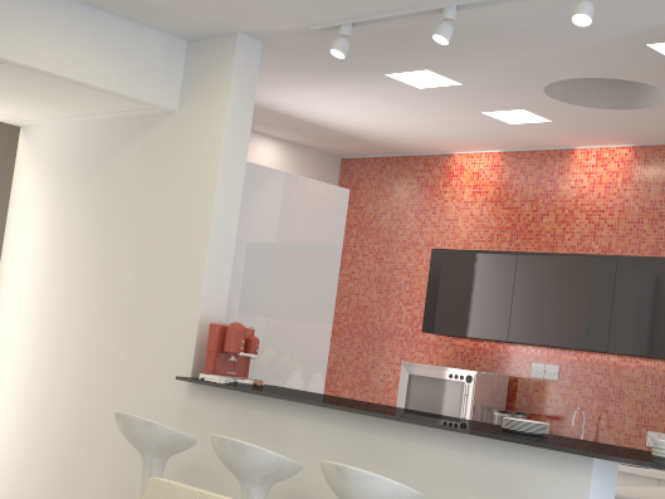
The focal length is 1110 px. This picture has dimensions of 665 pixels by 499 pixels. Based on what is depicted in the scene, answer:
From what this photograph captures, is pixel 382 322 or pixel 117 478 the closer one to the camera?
pixel 117 478

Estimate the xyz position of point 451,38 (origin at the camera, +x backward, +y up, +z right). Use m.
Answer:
(-5.98, 1.13, 0.64)

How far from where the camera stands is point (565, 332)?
777cm

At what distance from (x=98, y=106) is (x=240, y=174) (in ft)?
3.59

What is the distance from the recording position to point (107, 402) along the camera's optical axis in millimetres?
6697

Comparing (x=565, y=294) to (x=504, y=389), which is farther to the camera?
(x=504, y=389)

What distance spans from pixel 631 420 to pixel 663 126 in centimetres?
201

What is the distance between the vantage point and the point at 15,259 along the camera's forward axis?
772 centimetres

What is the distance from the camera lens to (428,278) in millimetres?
9152

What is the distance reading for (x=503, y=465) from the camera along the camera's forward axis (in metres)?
4.67

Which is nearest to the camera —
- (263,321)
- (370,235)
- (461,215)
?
(263,321)

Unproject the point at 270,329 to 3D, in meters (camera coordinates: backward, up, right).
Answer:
(-6.83, -0.50, -0.38)

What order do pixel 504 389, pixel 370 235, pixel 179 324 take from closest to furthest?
pixel 179 324, pixel 504 389, pixel 370 235

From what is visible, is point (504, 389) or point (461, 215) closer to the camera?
point (504, 389)

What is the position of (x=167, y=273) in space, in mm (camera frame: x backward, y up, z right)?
(-6474, -140, -964)

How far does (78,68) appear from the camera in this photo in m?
6.15

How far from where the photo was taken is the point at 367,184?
32.1 ft

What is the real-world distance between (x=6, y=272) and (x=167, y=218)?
184cm

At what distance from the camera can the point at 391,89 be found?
7295mm

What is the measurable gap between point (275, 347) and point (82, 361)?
4.05ft

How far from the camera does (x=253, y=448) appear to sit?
196 inches

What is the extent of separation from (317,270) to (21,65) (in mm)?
2255

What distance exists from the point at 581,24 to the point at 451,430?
1841 mm
